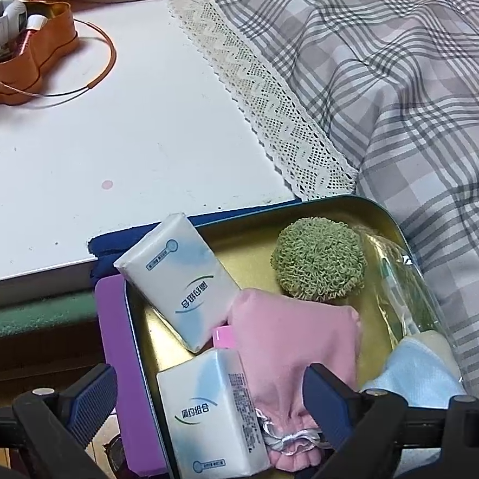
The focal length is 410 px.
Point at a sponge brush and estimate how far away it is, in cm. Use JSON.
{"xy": [318, 260], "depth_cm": 24.4}
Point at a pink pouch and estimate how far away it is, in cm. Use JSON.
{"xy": [279, 334], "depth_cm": 22.3}
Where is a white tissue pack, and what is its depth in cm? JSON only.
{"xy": [216, 439], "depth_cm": 20.1}
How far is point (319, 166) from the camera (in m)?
0.343
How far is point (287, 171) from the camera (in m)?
0.345
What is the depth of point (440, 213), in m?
0.251
